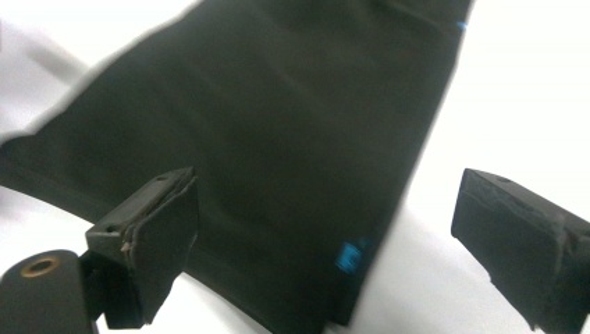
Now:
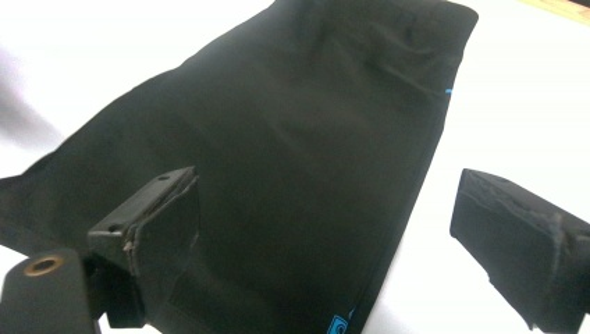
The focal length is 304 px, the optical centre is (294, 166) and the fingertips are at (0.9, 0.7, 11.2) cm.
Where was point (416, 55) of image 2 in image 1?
out of view
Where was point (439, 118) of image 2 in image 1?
[451, 53]
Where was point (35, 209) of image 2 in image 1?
[52, 159]
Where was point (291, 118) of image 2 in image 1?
[296, 63]
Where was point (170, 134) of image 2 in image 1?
[177, 84]
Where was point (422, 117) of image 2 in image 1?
[433, 52]
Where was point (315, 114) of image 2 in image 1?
[320, 57]
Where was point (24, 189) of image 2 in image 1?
[40, 144]
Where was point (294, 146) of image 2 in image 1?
[300, 90]
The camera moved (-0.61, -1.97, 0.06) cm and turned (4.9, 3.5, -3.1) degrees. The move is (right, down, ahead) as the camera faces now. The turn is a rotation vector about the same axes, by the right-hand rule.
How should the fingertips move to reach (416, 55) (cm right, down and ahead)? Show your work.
Same point in image 1: out of view, so can't triangulate
Depth ≈ 25.0 cm
Right of the camera = (x - centre x) × depth / focal length = (416 - 294) × 25.0 / 304 = 10.0 cm
Down from the camera = (y - centre y) × depth / focal length = (55 - 166) × 25.0 / 304 = -9.1 cm
Offset = (right, down, depth) - fingertips = (10.0, -9.1, 25.0) - (0.9, 0.7, 11.2) = (9.1, -9.8, 13.8) cm
Would closing now pinch that exact spot? no
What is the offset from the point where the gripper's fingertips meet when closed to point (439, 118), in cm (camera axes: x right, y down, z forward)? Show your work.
Same point in image 1: (451, 53)
Lens distortion: small
Corrected for the turn = (451, 53) rotated by (-4.9, -3.5, 3.1) degrees = (429, 92)
Disparity in y = 92 - 118 = -26 px
Pixels from centre = 92 - 166 = -74 px
Depth = (focal length × move down - pixels from centre × move ahead) / disparity = (304 × (-1.97) - (-74) × 0.06) / (-26) = (-598.88 - (-4.44)) / (-26) = -594.44 / (-26) = 22.9 cm
Right of the camera = (x - centre x) × depth / focal length = (439 - 294) × 22.9 / 304 = 10.9 cm
Down from the camera = (y - centre y) × depth / focal length = (118 - 166) × 22.9 / 304 = -3.6 cm
Offset = (right, down, depth) - fingertips = (10.9, -3.6, 22.9) - (0.9, 0.7, 11.2) = (10.0, -4.3, 11.7) cm
Would closing now pinch that exact spot? no
